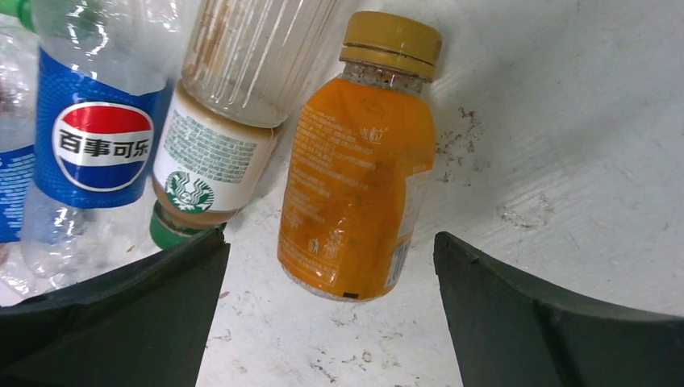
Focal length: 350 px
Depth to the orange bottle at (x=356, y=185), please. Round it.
about 0.13 metres
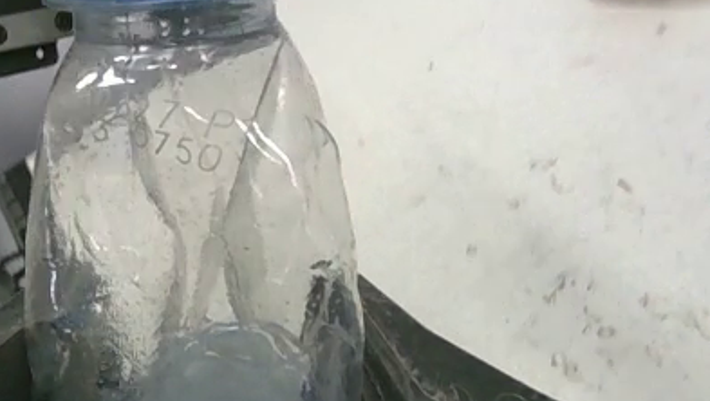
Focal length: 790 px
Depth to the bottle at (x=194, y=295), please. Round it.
about 0.08 metres
